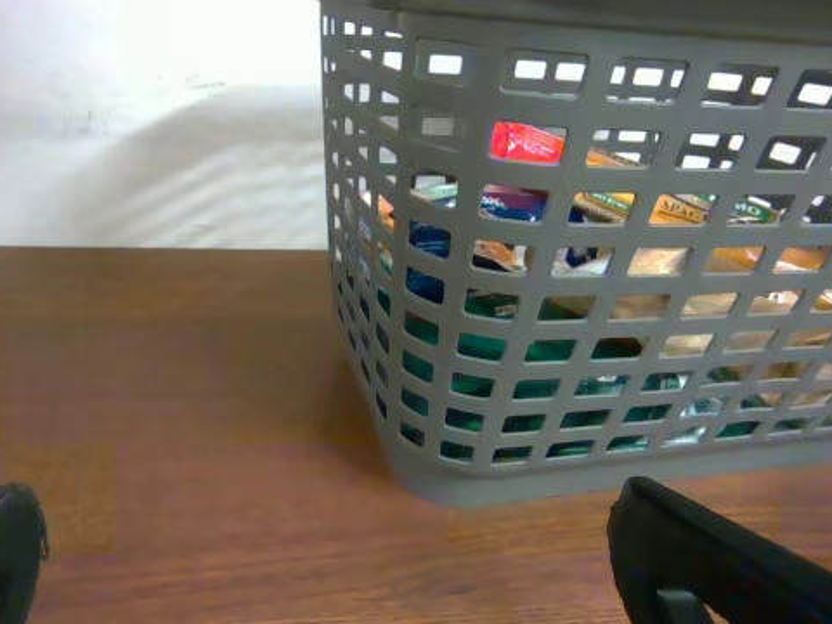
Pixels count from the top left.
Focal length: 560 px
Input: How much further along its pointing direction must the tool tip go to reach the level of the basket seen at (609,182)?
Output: 13.6 cm
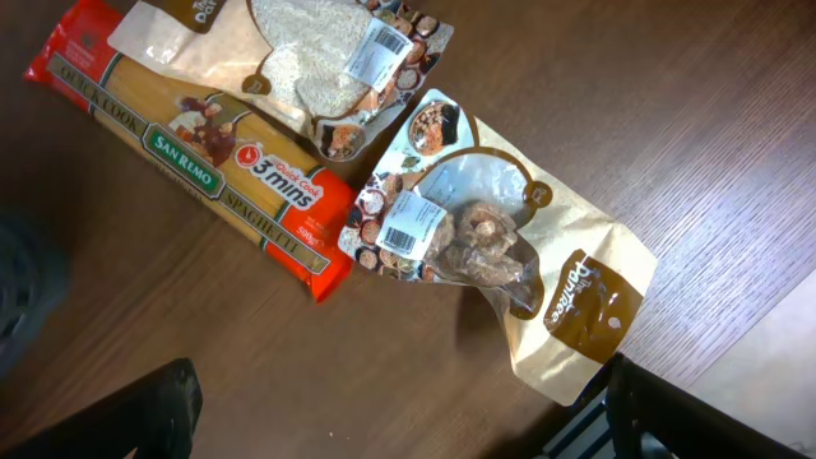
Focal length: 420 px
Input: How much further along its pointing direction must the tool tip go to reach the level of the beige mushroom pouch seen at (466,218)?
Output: 22.7 cm
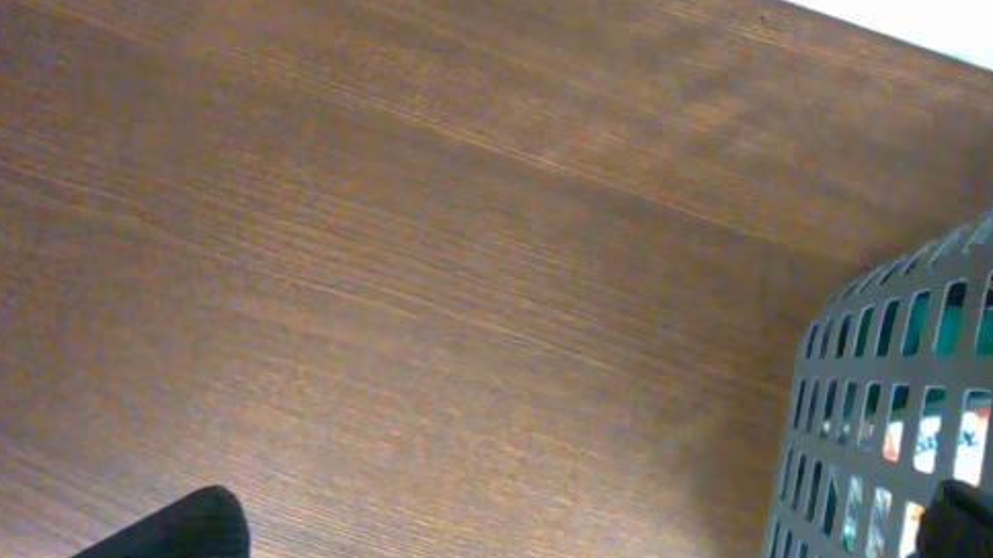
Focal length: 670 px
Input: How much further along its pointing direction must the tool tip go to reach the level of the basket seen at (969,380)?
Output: 7.8 cm
